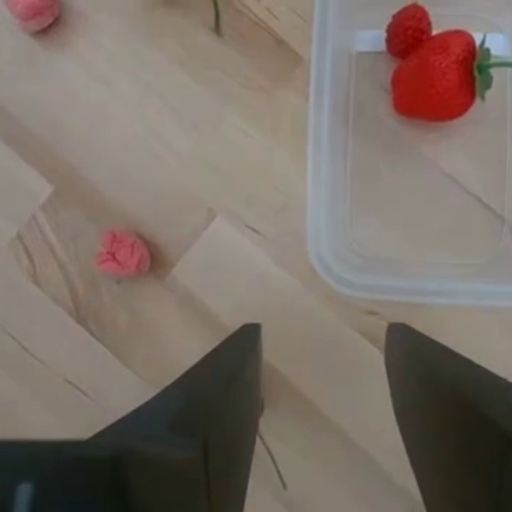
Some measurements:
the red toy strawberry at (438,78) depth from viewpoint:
8 in
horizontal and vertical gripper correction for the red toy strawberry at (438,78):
Right: 2 in / up: 2 in
